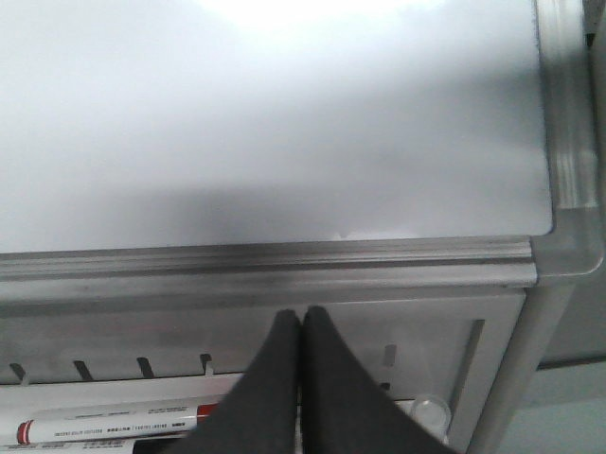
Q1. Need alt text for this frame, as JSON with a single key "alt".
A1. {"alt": "Close-up of a pale metallic panel and frame, with a white marker-like tube below and a dark pointed shape in front"}

Q2. The point at [30, 176] or the point at [265, 318], which one's closer? Tell me briefly.
A2. The point at [30, 176] is closer.

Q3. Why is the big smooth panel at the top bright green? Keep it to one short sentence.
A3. It isn't green, it's a pale silvery white.

Q4. Tell me the distance between the camera and the red-banded marker at [114, 420]. Give it in m. Roughly is fine. Tell me briefly.
A4. That's 0.30 m.

Q5. please estimate depth for the point at [527, 153]
Give it in m. Roughly is fine. Tell me briefly.
A5. Close to 0.20 m.

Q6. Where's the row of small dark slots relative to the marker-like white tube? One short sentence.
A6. The slots are just above the white tube in the image.

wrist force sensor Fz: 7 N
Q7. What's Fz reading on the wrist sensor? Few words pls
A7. 7 N

